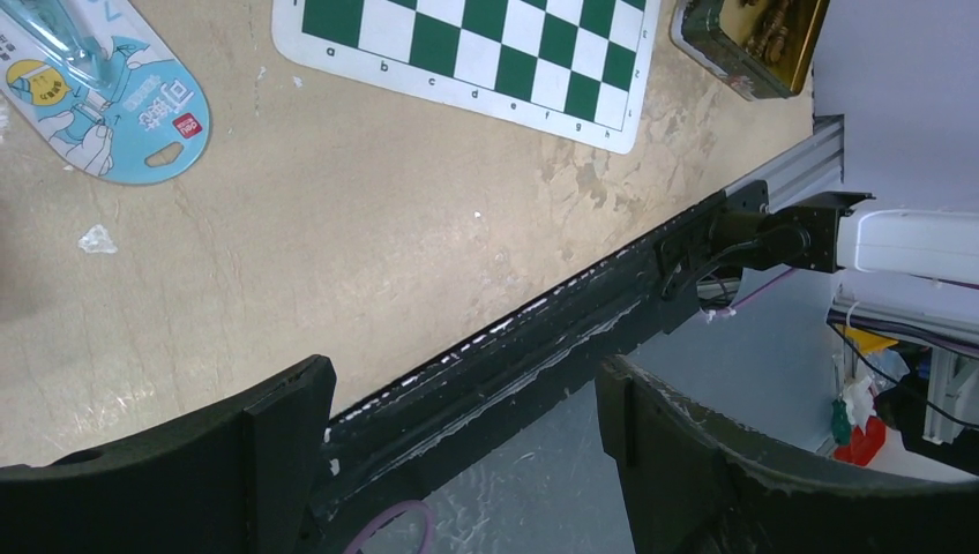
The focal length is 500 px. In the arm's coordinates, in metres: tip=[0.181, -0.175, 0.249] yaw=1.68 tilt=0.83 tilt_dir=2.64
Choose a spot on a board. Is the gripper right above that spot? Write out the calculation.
Board: pixel (535, 62)
Where the gripper would land: (301, 263)
Gap right in the image ≈ 0.193 m
Gap up in the image ≈ 0.158 m
Image right, in the arm's axes = (cos(yaw), sin(yaw)) = (cos(1.68), sin(1.68)) = (-0.109, 0.994)
Image up, in the arm's axes = (-sin(yaw), cos(yaw)) = (-0.994, -0.109)
Move = gap right × image right + gap up × image up = 0.193 × (-0.109, 0.994) + 0.158 × (-0.994, -0.109) = (-0.178, 0.175) m
New position = tip + move = (0.181, -0.175) + (-0.178, 0.175) = (0.003, 0.000) m
Length of the move = √((-0.178)² + 0.175²) = 0.250 m
Lined up (within 0.02 m)? 0.250 ≥ 0.02, so no
